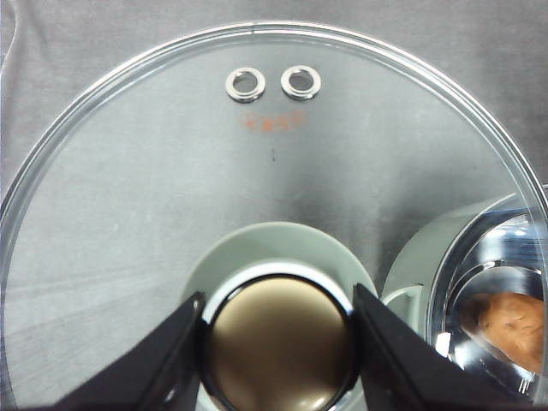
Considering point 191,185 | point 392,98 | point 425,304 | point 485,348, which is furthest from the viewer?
point 392,98

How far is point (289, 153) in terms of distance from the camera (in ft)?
1.49

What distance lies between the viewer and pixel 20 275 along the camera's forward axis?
16.35 inches

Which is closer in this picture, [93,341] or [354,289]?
[354,289]

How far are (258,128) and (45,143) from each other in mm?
309

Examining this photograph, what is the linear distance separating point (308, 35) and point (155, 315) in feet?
1.10

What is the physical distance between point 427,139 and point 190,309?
0.43 meters

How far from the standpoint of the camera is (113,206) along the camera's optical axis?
435 millimetres

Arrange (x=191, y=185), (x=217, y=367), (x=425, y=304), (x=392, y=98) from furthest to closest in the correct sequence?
(x=392, y=98) → (x=191, y=185) → (x=425, y=304) → (x=217, y=367)

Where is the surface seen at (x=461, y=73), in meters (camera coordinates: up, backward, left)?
(0.162, -0.480, -0.216)

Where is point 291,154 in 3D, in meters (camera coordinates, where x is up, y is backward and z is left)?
(0.059, -0.453, -0.008)

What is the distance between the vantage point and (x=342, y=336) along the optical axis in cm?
9.4

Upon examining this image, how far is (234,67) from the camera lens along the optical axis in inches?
17.91

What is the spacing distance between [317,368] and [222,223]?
0.35m

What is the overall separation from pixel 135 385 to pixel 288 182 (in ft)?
1.26

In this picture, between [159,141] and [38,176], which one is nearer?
[38,176]

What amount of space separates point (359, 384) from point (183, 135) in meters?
0.40

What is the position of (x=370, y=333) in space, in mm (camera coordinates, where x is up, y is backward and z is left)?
(-29, -89, -19)

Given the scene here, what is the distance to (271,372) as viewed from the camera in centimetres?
9.2

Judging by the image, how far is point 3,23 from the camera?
48.4 centimetres

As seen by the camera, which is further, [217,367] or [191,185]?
[191,185]

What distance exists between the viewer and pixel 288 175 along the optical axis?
1.469 feet

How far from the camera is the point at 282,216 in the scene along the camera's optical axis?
43.7 cm
